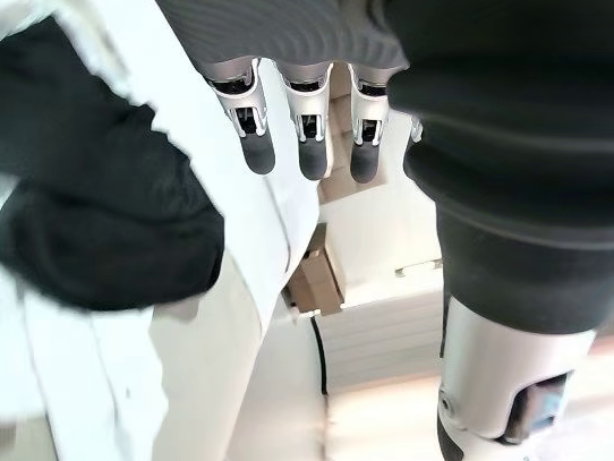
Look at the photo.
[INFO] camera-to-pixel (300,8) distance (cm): 7.1
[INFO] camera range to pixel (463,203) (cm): 6.2
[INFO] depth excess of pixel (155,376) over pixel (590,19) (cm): 40.1
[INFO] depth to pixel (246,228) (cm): 82.4
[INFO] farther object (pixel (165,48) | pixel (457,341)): pixel (165,48)
